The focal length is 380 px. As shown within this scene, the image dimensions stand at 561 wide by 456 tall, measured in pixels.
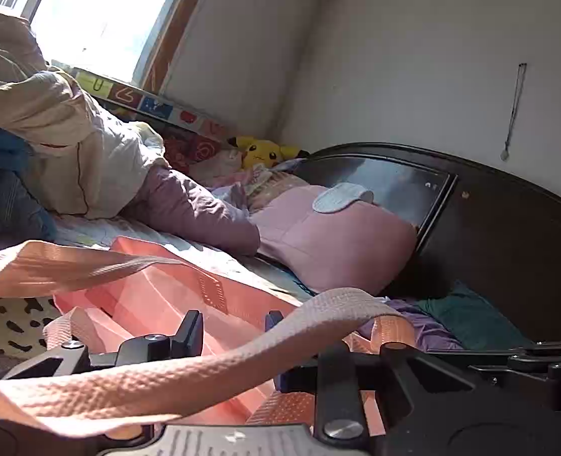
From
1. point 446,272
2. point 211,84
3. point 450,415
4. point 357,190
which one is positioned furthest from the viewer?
point 211,84

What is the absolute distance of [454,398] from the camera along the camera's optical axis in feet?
0.22

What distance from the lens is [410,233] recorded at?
3.577 feet

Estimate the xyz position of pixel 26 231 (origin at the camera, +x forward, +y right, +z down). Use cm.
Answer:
(50.9, -40.8, 0.5)

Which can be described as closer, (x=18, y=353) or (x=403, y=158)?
(x=18, y=353)

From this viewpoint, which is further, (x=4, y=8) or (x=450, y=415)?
(x=4, y=8)

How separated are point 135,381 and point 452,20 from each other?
1799mm

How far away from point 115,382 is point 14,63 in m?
0.71

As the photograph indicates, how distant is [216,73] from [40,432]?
80.70 inches

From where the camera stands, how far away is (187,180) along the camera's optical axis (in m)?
1.12

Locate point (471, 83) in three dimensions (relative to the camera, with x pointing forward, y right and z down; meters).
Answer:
(1.280, 0.774, -0.563)

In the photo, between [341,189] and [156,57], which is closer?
[341,189]

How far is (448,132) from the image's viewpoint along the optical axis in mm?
1337

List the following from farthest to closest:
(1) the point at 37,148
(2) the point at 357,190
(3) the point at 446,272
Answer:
(2) the point at 357,190 → (3) the point at 446,272 → (1) the point at 37,148

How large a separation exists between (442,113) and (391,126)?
25.2 cm

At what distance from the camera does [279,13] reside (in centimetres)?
193.9

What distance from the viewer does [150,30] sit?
168.3 cm

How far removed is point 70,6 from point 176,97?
753 millimetres

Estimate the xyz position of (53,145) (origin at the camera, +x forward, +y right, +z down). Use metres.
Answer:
(0.626, -0.440, -0.165)

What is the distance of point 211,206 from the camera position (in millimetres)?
1078

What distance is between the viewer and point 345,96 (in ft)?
5.93

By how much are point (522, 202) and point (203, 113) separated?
1.57 m

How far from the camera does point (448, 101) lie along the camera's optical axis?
4.445ft
